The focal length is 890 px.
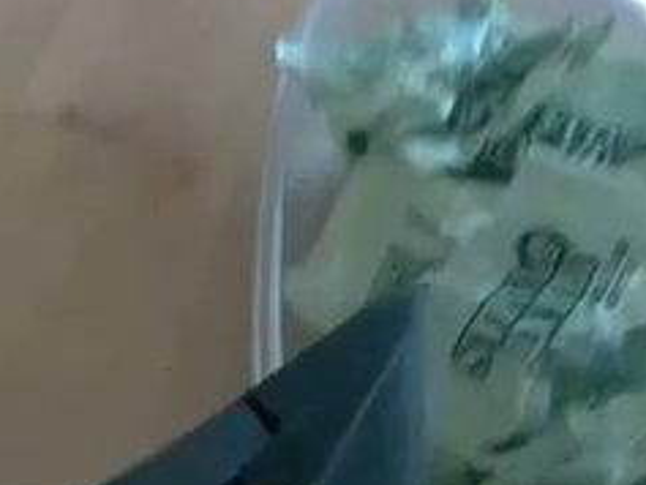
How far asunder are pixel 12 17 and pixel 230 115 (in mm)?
51

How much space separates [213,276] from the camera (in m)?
0.19

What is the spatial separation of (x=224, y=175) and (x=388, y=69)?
0.178 feet

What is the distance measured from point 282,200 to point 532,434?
5.8 cm

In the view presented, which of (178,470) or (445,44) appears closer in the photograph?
(178,470)

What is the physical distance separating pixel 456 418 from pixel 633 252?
38 mm

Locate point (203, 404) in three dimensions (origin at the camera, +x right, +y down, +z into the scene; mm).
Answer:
(-21, 30, 175)

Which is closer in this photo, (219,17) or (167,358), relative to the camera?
(167,358)

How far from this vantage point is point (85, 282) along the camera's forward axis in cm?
18.3

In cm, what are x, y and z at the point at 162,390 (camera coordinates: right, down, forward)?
(-2.8, 2.7, 17.6)

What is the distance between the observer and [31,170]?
192 mm

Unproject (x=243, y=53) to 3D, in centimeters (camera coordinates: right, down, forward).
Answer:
(-1.7, -4.3, 20.9)

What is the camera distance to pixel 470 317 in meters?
0.14

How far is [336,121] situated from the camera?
15.0 centimetres

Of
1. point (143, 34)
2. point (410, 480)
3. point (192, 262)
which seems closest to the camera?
point (410, 480)

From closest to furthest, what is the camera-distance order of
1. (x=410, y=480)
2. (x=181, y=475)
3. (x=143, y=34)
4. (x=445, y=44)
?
(x=181, y=475)
(x=410, y=480)
(x=445, y=44)
(x=143, y=34)

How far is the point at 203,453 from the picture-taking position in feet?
0.23

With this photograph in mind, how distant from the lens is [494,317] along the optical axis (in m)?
0.13

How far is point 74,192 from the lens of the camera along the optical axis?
19.1 cm

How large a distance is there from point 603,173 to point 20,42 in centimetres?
12.9

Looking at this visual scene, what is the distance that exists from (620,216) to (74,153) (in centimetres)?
11.3

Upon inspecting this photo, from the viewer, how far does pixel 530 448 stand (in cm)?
13.1

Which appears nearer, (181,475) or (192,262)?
(181,475)
